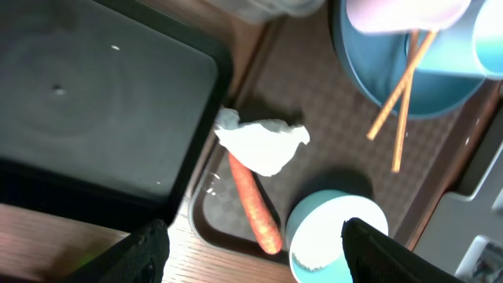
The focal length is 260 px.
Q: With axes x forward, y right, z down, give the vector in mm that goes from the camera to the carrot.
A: [274, 12, 92]
